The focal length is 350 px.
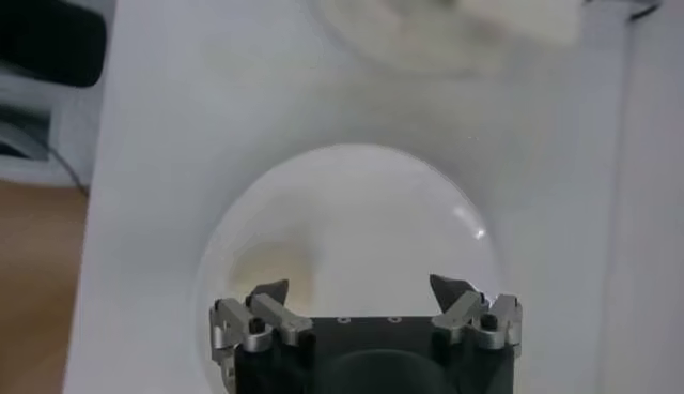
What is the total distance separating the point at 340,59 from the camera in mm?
369

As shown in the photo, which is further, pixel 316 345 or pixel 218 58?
pixel 218 58

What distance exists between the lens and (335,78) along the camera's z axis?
1.205ft

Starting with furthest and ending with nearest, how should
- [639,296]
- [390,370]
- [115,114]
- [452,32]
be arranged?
[639,296], [452,32], [115,114], [390,370]

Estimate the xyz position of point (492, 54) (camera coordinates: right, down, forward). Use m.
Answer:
(0.173, -0.175, 0.410)

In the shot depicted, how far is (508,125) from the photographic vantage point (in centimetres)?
41.5

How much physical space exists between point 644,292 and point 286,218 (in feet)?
1.56

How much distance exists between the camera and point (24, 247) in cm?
83.7

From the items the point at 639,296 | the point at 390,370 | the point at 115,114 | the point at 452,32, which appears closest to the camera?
the point at 390,370

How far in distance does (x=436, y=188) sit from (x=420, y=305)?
12.8cm

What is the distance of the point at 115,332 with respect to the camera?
318 mm

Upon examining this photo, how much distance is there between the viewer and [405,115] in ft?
1.26

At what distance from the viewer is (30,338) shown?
33.16 inches

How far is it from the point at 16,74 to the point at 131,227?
657 mm

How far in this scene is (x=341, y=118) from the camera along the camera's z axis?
1.209 feet

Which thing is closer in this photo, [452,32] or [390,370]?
[390,370]

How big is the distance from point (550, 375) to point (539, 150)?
0.906ft

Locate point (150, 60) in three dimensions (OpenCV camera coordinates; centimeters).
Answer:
(-18.2, -13.4, 32.7)

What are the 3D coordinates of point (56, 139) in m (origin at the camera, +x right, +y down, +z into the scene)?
(-0.609, -0.134, 0.735)

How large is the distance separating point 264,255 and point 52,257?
818 mm

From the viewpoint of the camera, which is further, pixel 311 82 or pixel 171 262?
pixel 311 82

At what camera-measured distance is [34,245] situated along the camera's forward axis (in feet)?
2.76

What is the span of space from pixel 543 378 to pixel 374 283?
0.835 ft
